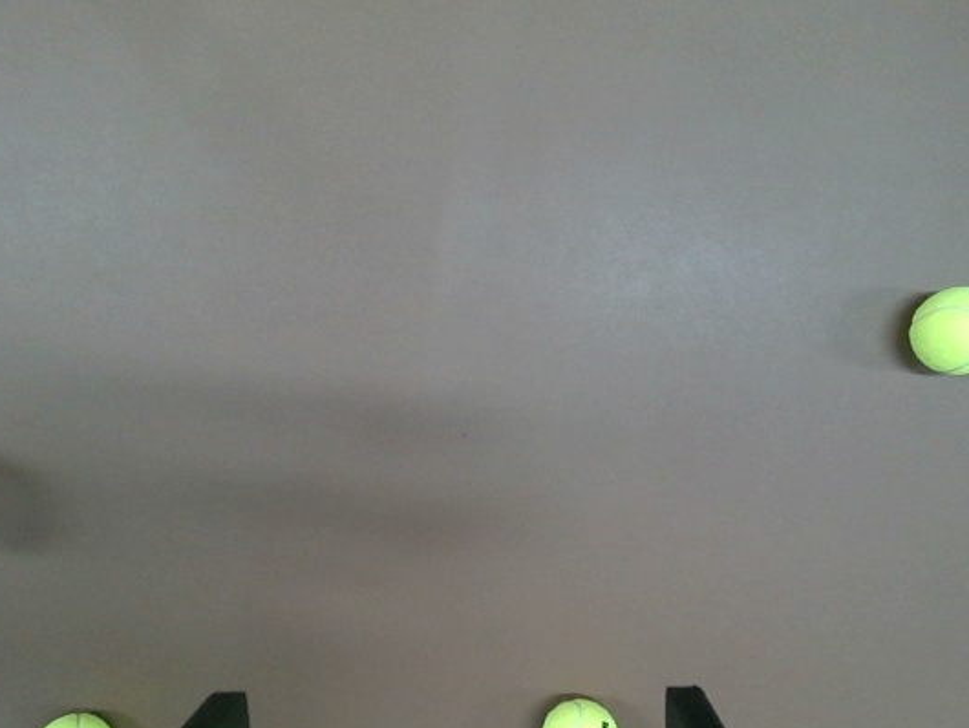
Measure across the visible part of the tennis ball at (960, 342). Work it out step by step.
Real span ~ 6.4 cm
Opposite edges: (960, 288), (960, 374)
Span in the image = 374 - 288 = 86 px
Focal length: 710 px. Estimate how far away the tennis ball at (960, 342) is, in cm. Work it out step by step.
Depth = focal length * real span / span in the image = 710 * 6.4 / 86 = 52.8 cm
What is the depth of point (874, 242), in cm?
56.4
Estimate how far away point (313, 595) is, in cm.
63.9
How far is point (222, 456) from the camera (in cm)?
62.0
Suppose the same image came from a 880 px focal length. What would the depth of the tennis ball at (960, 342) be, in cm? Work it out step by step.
Depth = focal length * real span / span in the image = 880 * 6.4 / 86 = 65.5 cm
